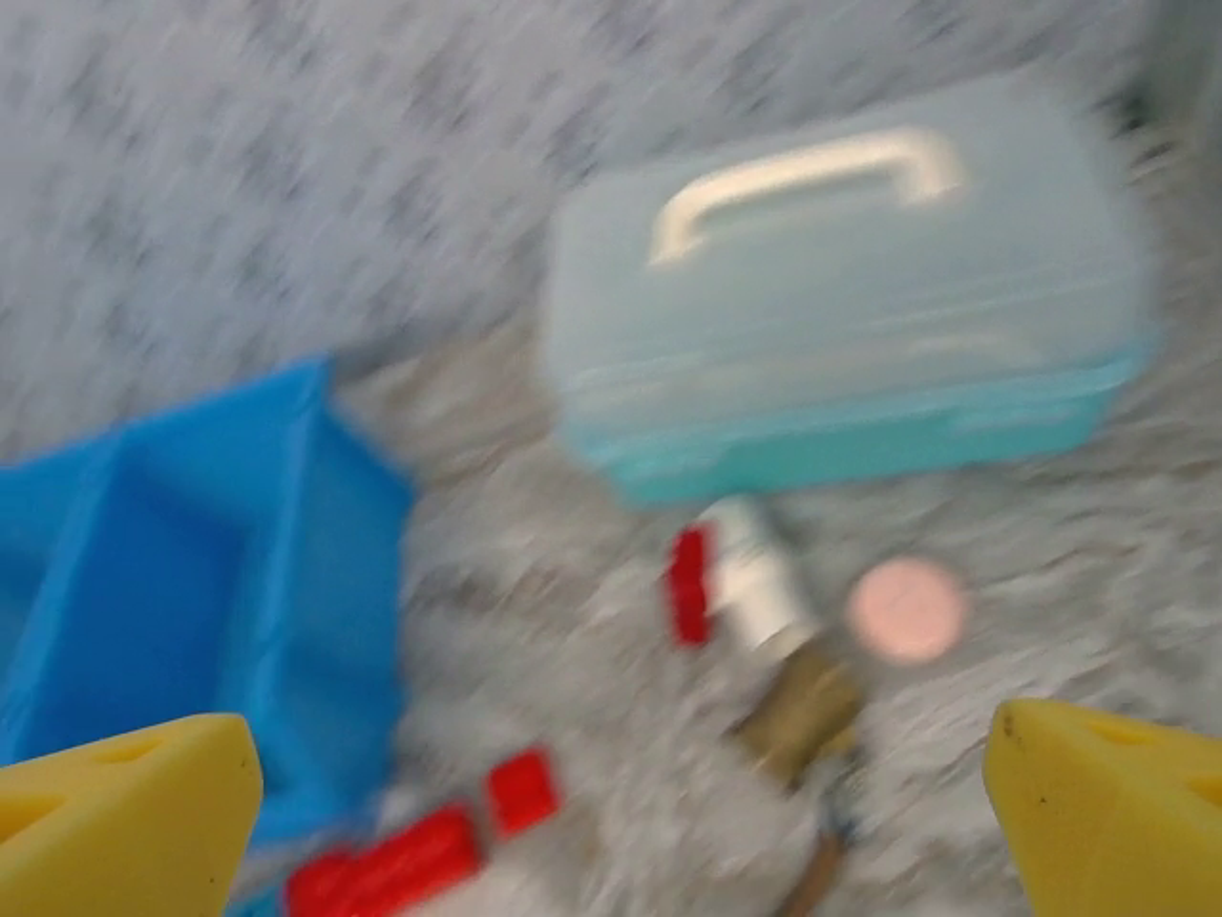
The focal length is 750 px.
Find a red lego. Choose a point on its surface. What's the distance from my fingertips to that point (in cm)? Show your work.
Where the fingertips would meet: pixel (622, 741), depth ≈ 9.3 cm
Red lego: pixel (524, 797), depth ≈ 36.1 cm
Ahead = object depth - fingertip depth = 36.1 - 9.3 = 26.8 cm
Right of the fingertips ≈ -4.5 cm
Down from the fingertips ≈ 12.9 cm
Total distance = √(ahead² + right² + down²) = √(26.8² + (-4.5)² + 12.9²) = 30.1 cm
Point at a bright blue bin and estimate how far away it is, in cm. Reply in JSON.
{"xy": [201, 554], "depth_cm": 48.1}
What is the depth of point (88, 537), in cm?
41.0
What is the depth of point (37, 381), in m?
0.554
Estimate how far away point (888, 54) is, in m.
0.449
